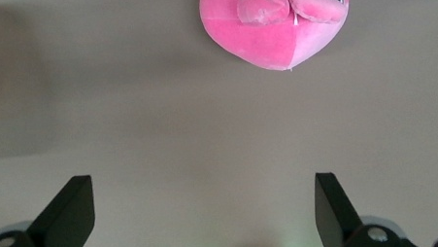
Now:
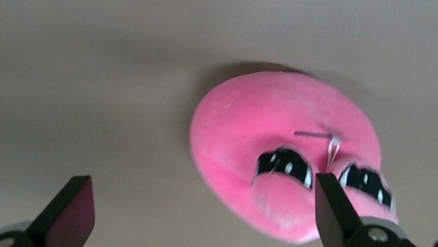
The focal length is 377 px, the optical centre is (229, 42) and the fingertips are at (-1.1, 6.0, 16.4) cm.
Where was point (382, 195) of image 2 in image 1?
out of view
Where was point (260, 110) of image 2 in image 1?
out of view
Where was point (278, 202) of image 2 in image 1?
[252, 7]
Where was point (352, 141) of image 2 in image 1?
out of view
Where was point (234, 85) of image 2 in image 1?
out of view
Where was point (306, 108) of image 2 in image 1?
out of view
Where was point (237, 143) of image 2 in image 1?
out of view
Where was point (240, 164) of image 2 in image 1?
[232, 10]
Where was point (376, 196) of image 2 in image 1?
out of view
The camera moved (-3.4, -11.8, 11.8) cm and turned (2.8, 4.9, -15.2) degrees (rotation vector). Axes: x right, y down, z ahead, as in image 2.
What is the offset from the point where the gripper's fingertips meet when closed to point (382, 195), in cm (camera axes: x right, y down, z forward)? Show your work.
Match in image 1: out of view, so can't triangulate
Depth by eye ≈ 27.4 cm
Right of the camera ≈ 11.2 cm
Down from the camera ≈ 11.3 cm
From the fingertips = (right, down, depth) − fingertips = (11.2, 11.3, 27.4) − (-1.1, 6.0, 16.4) = (12.3, 5.3, 11.0) cm
Would the fingertips close on that exact spot? no
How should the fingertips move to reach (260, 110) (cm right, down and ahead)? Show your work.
Match in image 1: out of view, so can't triangulate
Depth by eye ≈ 31.9 cm
Right of the camera = (x − centre x) × depth / focal length = (260 − 229) × 31.9 / 377 = 2.6 cm
Down from the camera = (y − centre y) × depth / focal length = (110 − 42) × 31.9 / 377 = 5.8 cm
From the fingertips = (right, down, depth) − fingertips = (2.6, 5.8, 31.9) − (-1.1, 6.0, 16.4) = (3.7, -0.2, 15.5) cm
Would the fingertips close on that exact spot? no
